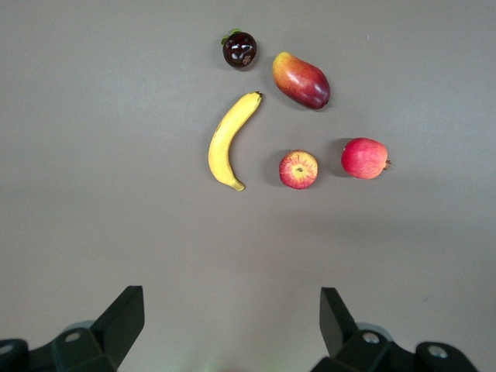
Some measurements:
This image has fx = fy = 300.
Find an apple and give the pixel. Write 'NOT_FOUND' for anything that's not in the picture. -> (298,168)
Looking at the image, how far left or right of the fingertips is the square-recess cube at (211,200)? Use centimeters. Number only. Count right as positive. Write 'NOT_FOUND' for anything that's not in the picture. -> NOT_FOUND
At which pixel can you see the banana, and how far away, in centimeters? Write 'NOT_FOUND' for anything that's not in the picture. -> (230,139), 56.6 centimetres
